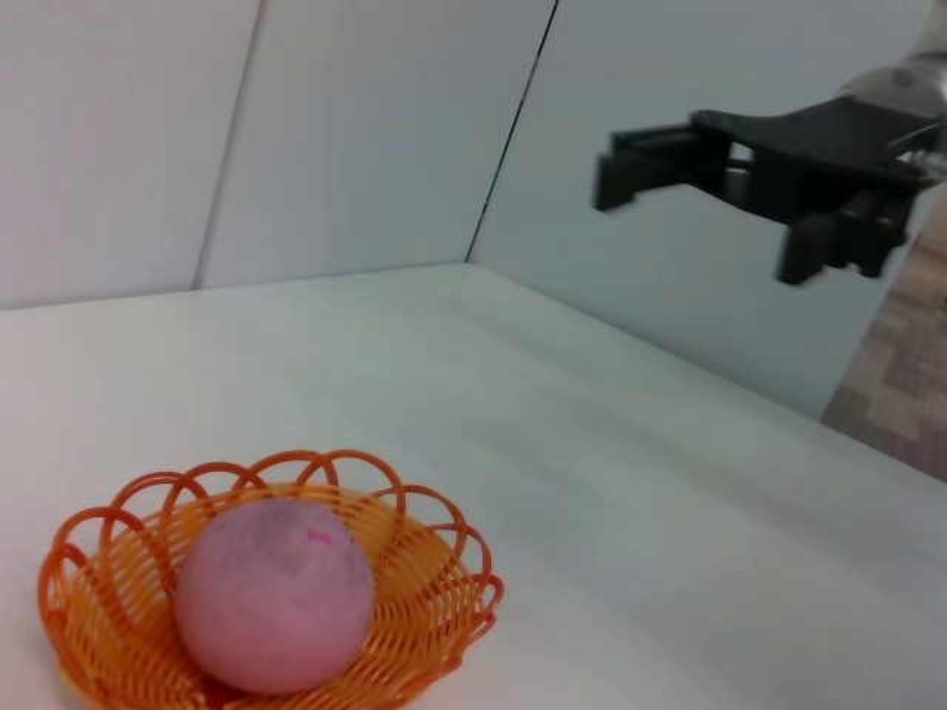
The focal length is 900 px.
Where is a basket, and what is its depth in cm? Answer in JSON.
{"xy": [107, 613], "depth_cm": 29.2}
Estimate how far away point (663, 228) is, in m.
0.851
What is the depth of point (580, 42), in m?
0.849
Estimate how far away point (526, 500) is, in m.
0.476
